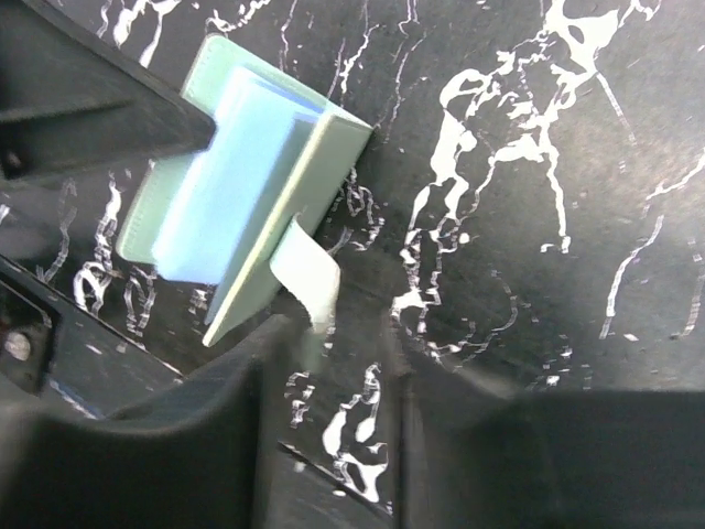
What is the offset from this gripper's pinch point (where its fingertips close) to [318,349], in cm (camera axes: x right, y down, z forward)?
(-1.2, 2.6, 10.4)

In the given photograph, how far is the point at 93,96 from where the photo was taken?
172 millimetres

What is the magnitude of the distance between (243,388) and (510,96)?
17.3 centimetres

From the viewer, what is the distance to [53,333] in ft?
1.13

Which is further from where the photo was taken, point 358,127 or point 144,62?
point 144,62

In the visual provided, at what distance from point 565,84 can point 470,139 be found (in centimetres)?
4.3

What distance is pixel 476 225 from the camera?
0.21 meters

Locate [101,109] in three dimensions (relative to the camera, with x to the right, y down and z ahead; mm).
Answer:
(-92, -57, 176)

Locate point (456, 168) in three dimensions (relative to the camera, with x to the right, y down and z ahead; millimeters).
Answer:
(47, -44, 217)

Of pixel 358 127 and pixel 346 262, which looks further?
pixel 346 262

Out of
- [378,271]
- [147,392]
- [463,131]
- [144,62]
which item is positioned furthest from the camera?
[147,392]

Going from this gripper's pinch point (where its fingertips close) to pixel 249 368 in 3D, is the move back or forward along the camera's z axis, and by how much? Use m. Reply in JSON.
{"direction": "back", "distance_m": 0.050}

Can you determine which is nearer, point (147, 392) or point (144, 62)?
point (144, 62)

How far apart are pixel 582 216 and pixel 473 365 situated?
81mm

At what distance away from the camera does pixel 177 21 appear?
0.903ft

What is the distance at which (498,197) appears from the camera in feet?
0.69

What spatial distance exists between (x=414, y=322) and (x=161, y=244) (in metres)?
0.12

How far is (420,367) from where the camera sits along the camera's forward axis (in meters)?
0.10

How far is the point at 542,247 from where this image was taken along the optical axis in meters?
0.20

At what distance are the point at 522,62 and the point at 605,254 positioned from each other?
0.09 metres

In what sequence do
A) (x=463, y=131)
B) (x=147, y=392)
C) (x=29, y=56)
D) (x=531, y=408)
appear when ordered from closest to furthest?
(x=531, y=408) < (x=29, y=56) < (x=463, y=131) < (x=147, y=392)

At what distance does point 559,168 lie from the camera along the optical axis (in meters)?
0.20

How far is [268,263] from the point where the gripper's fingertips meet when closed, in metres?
0.08

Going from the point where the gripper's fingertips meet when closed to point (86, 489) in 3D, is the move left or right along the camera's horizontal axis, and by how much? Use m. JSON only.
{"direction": "left", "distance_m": 0.019}

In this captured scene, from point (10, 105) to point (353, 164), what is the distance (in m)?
0.14

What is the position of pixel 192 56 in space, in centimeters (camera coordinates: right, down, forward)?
(-9.1, -11.8, 27.3)

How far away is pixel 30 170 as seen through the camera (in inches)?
6.56
